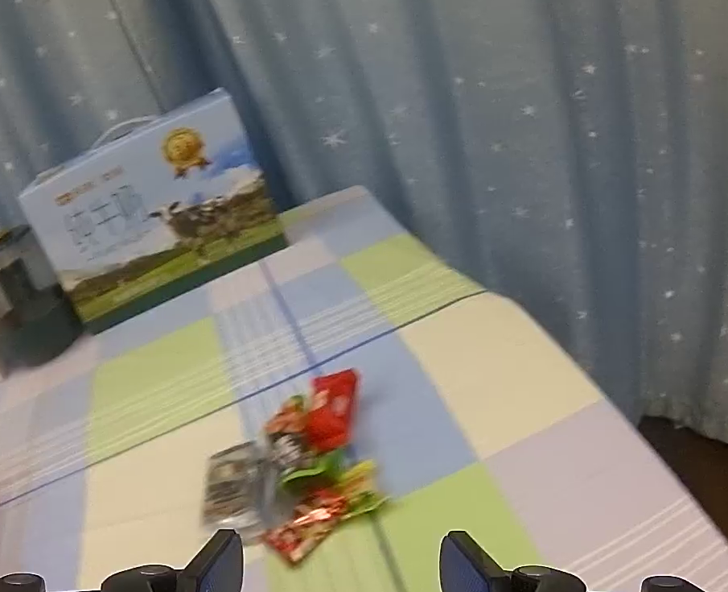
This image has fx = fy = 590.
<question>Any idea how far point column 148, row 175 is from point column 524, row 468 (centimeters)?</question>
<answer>52.6 centimeters</answer>
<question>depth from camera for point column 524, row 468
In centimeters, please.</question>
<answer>35.4 centimeters</answer>
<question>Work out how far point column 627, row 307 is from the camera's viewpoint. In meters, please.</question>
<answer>1.091 meters</answer>
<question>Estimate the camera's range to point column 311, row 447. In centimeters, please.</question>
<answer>38.6 centimeters</answer>
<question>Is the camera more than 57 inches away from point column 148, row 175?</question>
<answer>no</answer>
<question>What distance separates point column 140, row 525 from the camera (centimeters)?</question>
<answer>40.0 centimeters</answer>
